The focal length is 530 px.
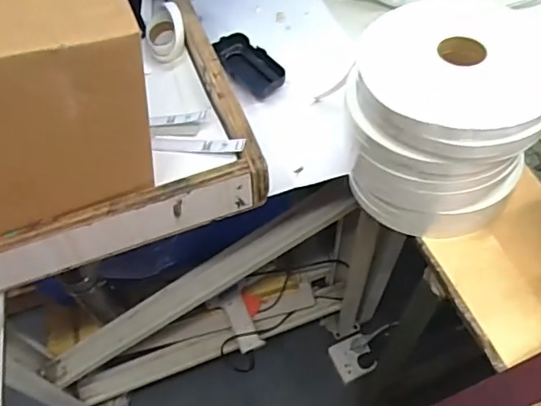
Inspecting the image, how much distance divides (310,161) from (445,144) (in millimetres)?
205

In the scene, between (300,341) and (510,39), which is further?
(300,341)

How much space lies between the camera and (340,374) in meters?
1.221

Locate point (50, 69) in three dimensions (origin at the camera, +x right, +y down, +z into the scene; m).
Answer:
(-0.155, -0.094, 0.370)

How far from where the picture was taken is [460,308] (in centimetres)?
48.1

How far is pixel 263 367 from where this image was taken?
1.168 metres

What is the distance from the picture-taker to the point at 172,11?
627 millimetres

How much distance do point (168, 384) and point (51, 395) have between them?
310mm

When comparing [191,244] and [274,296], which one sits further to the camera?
[274,296]

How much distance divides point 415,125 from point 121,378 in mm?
836

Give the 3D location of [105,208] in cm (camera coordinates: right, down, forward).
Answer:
(-15.0, 0.5, 47.8)

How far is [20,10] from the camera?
392 millimetres

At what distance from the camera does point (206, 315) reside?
1.028 m

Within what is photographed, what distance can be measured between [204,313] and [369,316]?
41.3 cm

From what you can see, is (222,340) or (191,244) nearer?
(191,244)

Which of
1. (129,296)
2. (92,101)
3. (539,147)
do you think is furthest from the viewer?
(129,296)

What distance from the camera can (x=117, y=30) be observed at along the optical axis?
374mm

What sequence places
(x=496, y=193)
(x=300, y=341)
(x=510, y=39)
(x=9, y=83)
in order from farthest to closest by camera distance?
(x=300, y=341) → (x=510, y=39) → (x=496, y=193) → (x=9, y=83)

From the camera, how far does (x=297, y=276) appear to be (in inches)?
41.89

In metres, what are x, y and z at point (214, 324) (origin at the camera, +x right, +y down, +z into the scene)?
(-0.109, 0.237, 1.022)

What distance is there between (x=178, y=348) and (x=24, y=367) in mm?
284

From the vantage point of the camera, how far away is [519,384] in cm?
43.7

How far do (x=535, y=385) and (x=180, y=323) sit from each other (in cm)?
71.7
